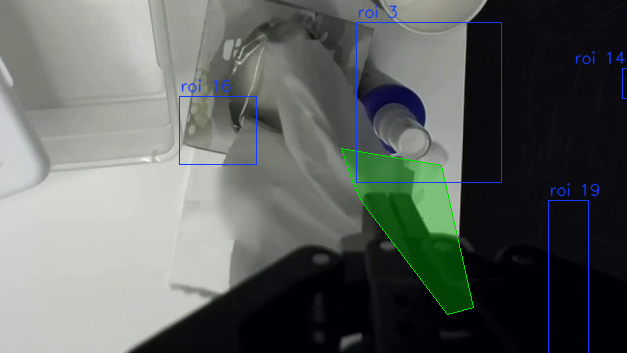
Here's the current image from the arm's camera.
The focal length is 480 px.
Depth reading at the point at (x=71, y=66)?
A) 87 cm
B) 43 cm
B
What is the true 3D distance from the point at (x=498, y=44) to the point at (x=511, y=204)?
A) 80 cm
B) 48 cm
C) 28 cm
B
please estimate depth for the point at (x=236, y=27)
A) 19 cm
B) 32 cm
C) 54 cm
B
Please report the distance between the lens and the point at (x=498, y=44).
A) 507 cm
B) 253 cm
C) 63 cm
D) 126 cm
D
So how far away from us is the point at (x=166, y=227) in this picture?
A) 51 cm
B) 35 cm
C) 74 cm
A
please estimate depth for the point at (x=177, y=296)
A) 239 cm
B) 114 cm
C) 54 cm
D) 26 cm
C
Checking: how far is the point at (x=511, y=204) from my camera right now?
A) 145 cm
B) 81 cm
A
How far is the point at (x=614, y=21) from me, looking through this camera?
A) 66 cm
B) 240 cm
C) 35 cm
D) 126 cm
D
